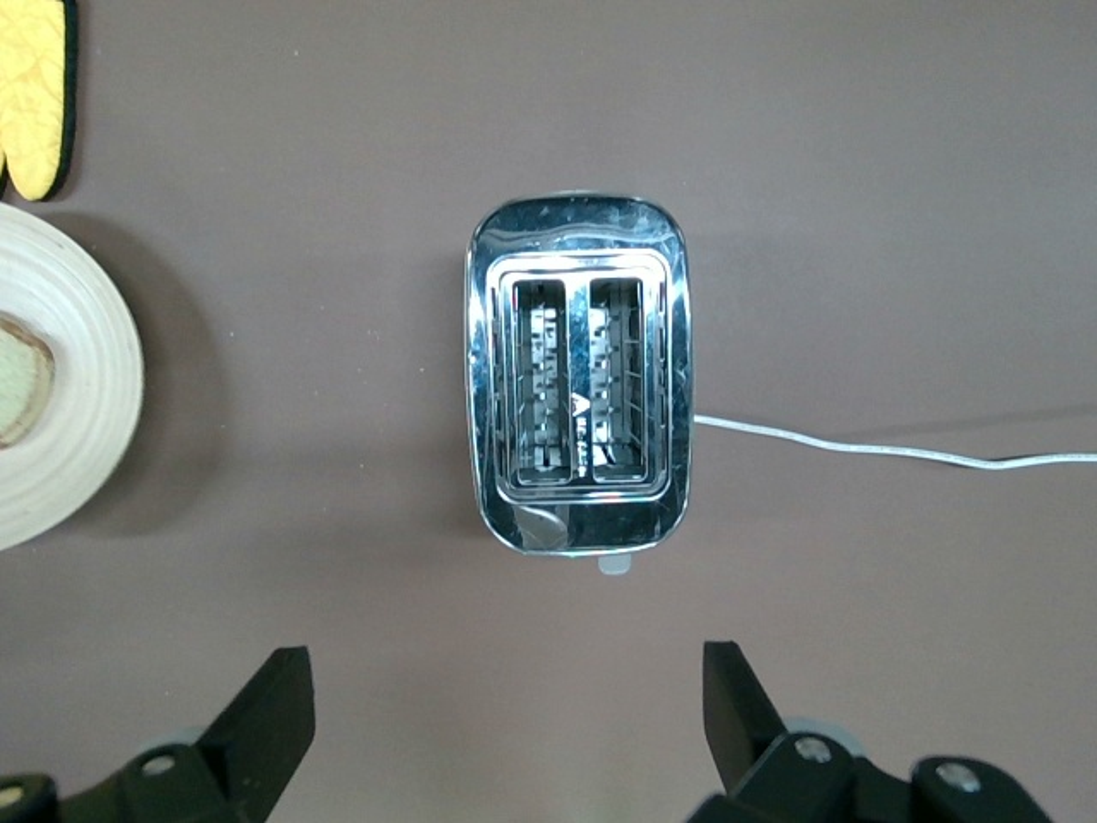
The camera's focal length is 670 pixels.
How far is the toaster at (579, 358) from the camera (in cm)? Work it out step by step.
Actual size ≈ 24.1 cm
Opposite edges: (579, 194), (579, 554)
Apparent size = 554 − 194 = 360 px
Distance = focal length × actual size / apparent size = 670 × 24.1 / 360 = 44.9 cm
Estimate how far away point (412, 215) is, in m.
0.607
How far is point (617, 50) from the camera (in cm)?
59.2
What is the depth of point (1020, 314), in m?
0.613
